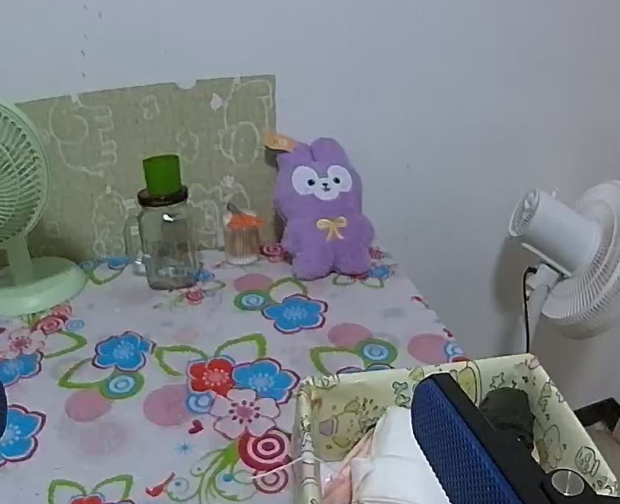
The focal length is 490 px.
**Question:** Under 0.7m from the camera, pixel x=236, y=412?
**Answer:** yes

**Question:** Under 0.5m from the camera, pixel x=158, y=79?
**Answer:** no

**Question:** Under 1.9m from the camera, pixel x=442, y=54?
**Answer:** yes

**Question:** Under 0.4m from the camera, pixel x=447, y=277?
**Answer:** no

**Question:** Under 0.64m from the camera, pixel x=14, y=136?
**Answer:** yes

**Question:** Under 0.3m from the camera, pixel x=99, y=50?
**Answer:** no

